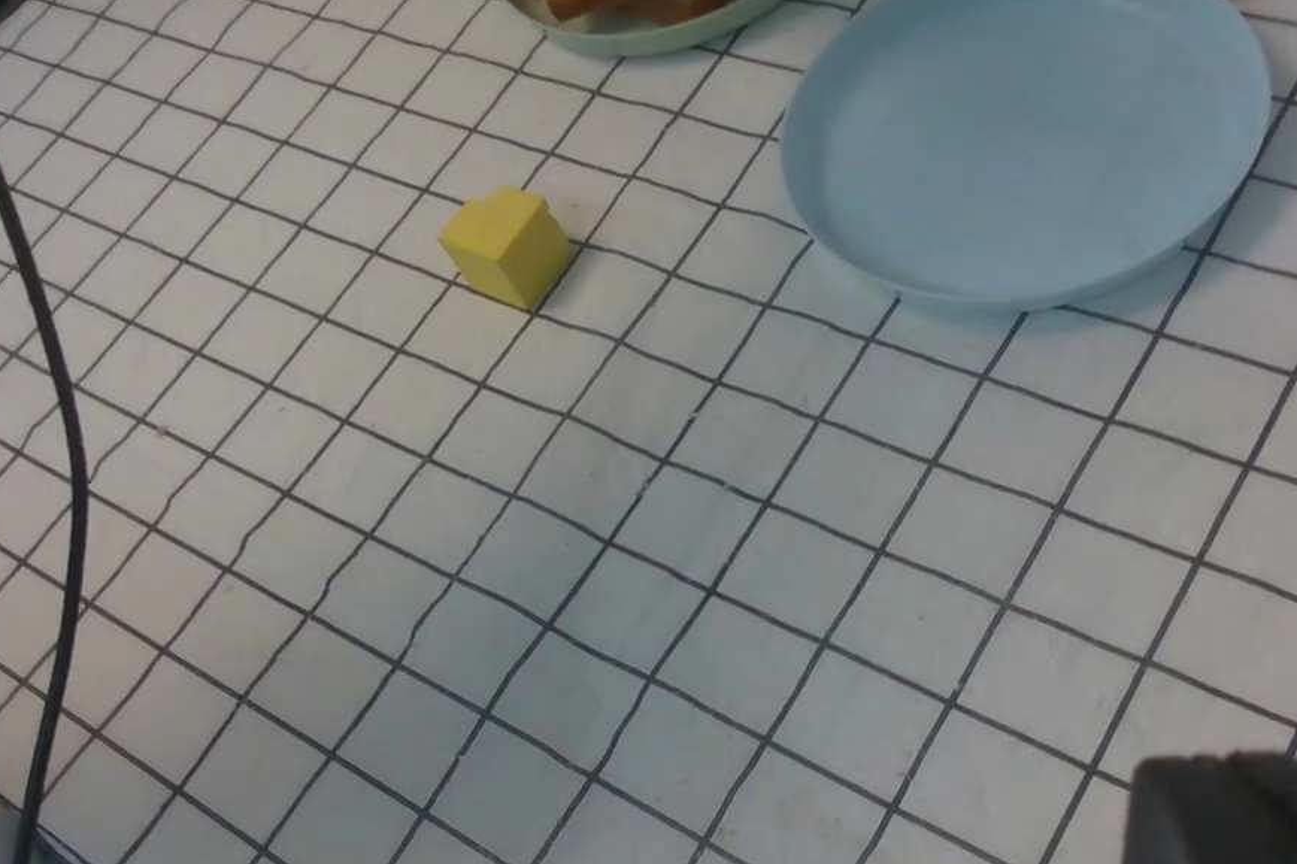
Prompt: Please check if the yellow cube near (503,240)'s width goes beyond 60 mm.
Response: no

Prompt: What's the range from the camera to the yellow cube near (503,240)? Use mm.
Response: 558

